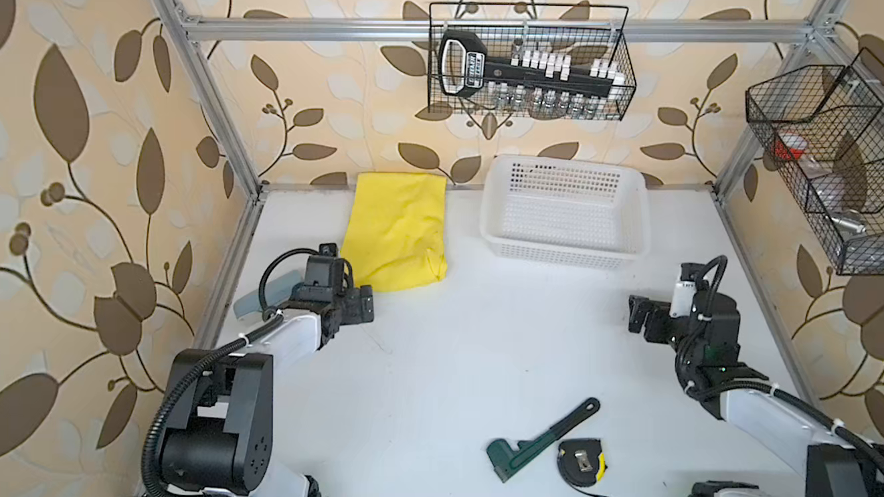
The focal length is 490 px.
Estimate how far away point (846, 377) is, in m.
0.88
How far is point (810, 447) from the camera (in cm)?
48.4
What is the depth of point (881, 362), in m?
0.81
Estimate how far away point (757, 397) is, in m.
0.58
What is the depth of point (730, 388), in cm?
61.9
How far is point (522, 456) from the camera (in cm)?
82.2
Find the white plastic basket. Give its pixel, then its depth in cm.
(551, 209), 118.7 cm
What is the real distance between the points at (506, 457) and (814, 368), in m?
0.65
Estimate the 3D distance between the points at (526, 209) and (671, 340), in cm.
49.7
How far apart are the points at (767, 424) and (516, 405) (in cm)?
44.5
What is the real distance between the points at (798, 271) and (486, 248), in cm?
64.5
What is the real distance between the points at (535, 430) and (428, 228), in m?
0.49
